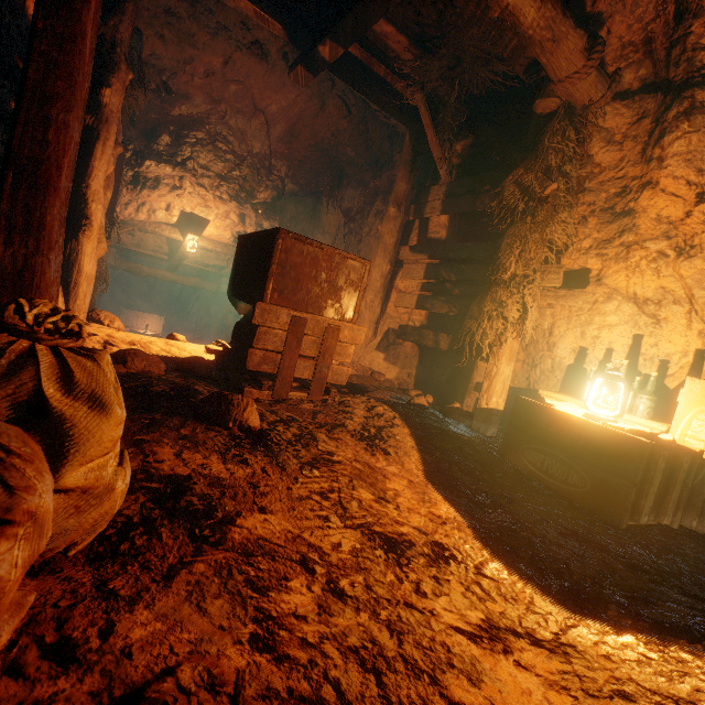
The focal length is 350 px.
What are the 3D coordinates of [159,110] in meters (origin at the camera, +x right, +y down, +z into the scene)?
(-3.52, -4.41, 6.42)

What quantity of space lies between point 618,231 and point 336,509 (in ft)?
13.2

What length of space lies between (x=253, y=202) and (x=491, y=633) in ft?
31.2

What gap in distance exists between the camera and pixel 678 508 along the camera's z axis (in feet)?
8.18

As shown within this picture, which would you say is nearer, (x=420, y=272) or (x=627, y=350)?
(x=627, y=350)

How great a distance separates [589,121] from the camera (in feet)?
12.5

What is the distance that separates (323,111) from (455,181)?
2908 mm

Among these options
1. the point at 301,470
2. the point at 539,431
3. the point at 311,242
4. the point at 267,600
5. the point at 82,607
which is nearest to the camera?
the point at 82,607

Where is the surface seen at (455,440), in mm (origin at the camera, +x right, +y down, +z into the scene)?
(921, 783, 3150)

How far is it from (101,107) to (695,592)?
19.8 feet

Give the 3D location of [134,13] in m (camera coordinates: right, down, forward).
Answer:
(-2.29, -3.57, 3.72)

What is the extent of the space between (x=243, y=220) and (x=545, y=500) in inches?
381

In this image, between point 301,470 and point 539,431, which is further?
point 539,431

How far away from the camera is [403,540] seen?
5.49 ft

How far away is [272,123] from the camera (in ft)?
21.7

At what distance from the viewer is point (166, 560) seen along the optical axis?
118cm

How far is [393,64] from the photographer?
15.7 feet

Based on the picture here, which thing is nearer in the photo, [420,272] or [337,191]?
[420,272]

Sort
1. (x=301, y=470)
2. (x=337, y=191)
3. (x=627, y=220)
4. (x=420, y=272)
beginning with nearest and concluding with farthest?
(x=301, y=470) < (x=627, y=220) < (x=420, y=272) < (x=337, y=191)

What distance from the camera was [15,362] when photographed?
881 millimetres

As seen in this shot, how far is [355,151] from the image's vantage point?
715 centimetres

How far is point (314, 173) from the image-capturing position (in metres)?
7.76

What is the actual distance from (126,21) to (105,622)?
5.25 meters
